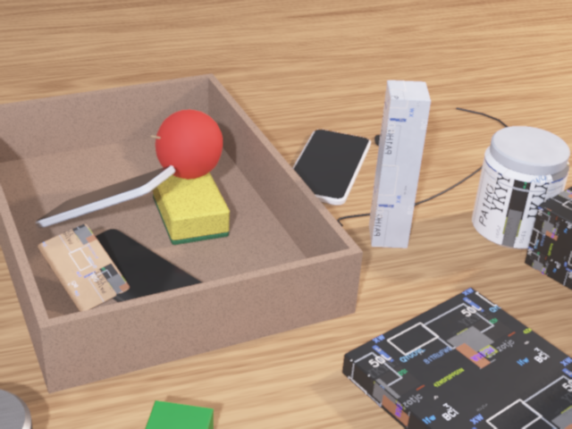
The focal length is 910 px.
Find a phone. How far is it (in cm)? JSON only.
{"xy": [332, 164], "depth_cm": 111.3}
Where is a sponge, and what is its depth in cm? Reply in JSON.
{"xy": [191, 209], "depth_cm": 96.4}
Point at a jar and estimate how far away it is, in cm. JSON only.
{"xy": [517, 183], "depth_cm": 95.0}
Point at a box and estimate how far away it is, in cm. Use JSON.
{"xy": [399, 163], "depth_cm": 93.0}
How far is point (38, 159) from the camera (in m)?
1.10
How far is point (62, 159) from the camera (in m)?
1.10
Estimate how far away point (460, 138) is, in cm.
120.1
